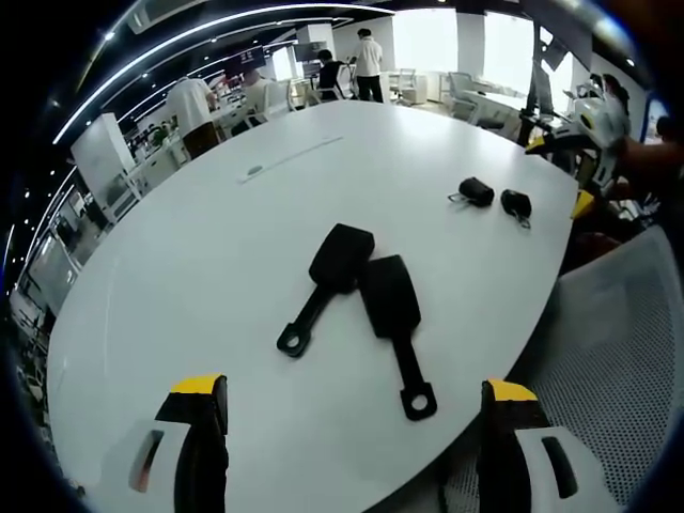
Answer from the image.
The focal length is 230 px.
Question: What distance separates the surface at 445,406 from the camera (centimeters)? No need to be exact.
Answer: Approximately 17 centimeters.

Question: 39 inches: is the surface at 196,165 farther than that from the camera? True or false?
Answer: False.

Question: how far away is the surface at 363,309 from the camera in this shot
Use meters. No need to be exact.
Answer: Approximately 0.24 meters.

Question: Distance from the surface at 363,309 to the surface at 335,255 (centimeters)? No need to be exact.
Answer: Approximately 7 centimeters.

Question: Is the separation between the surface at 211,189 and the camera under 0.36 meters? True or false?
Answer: False.

